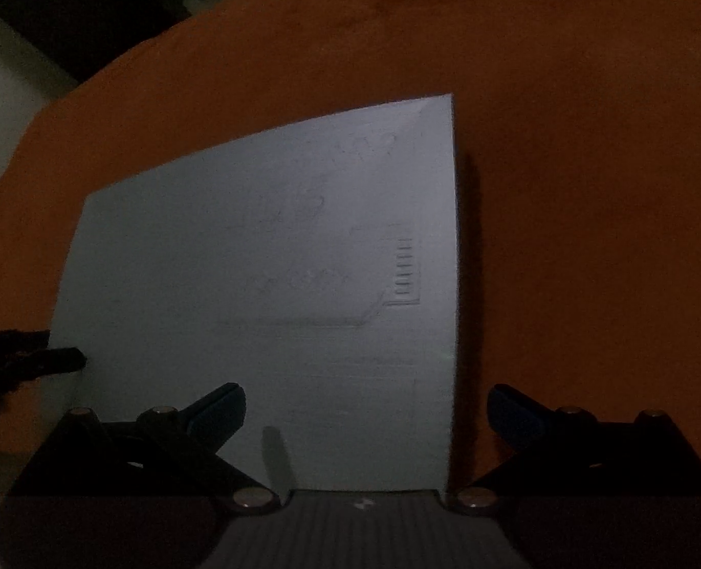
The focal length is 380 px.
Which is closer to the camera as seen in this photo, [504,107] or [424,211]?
[424,211]

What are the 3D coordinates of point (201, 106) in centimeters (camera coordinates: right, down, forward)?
(-17.8, -21.1, 38.9)

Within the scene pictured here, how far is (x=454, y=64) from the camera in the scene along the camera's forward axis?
25.3 centimetres

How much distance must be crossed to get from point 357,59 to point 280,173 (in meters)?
0.19

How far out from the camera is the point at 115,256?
215 mm

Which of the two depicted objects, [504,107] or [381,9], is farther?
[381,9]

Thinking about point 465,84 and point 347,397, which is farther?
point 465,84

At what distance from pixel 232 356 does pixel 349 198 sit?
3.51 inches

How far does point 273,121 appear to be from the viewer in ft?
1.04

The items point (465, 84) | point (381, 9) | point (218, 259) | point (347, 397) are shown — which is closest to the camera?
point (347, 397)

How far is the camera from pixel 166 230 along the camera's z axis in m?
0.20

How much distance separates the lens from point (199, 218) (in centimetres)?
19.8

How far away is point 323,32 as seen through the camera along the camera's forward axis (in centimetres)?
34.0

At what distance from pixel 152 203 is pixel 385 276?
16.4 centimetres

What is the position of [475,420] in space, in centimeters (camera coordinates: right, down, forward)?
(6.1, 6.7, 17.1)

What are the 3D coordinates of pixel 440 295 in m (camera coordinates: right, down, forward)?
(0.035, 0.004, 0.143)

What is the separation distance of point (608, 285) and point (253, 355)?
179mm

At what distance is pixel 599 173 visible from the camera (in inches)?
7.18

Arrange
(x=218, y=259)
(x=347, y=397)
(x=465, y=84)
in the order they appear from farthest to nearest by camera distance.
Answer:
(x=465, y=84)
(x=218, y=259)
(x=347, y=397)

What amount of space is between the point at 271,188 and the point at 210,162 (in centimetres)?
5.7

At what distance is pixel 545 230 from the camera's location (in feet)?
0.62

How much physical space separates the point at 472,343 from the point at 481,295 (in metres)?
0.03

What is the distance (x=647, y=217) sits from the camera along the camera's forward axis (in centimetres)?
16.2
